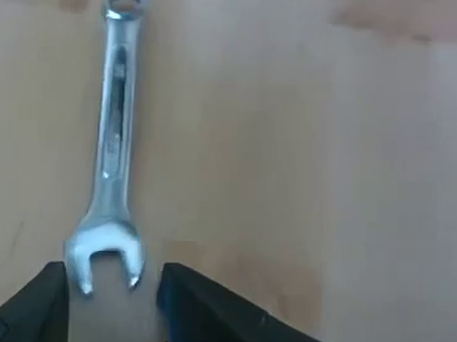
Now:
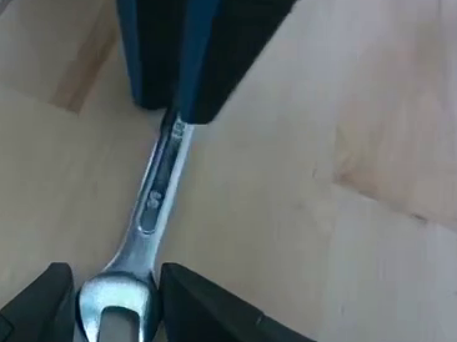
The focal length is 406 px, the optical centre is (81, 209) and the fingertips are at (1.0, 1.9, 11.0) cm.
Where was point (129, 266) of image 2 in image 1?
[106, 210]
